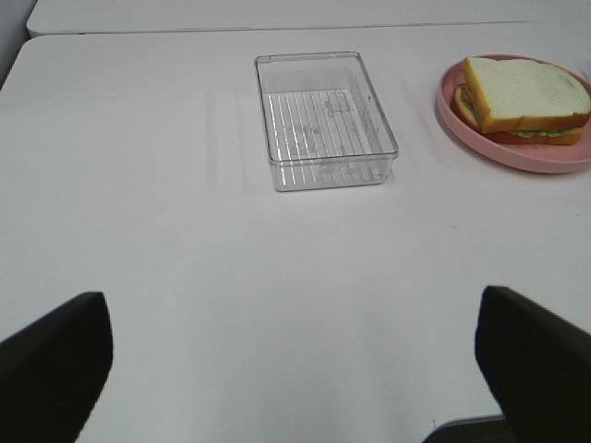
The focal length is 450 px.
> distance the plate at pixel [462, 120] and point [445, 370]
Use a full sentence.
Between the plate at pixel [462, 120] and point [445, 370], the distance is 31.2 centimetres.
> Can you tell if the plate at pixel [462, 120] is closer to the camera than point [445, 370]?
no
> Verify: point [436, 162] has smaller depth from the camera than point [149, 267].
no
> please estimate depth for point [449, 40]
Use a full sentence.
The camera sees point [449, 40] at a depth of 69.1 centimetres.
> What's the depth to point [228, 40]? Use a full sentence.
The estimated depth of point [228, 40] from the camera is 67.3 centimetres.
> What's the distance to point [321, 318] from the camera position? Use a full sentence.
Seen from the camera, point [321, 318] lies at a depth of 38.7 centimetres.
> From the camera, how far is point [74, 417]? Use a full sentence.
Along the camera's viewing axis, point [74, 417] is 10.2 centimetres out.
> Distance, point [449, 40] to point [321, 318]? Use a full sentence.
The 3D distance between point [449, 40] and point [321, 318] comes to 50.4 centimetres.
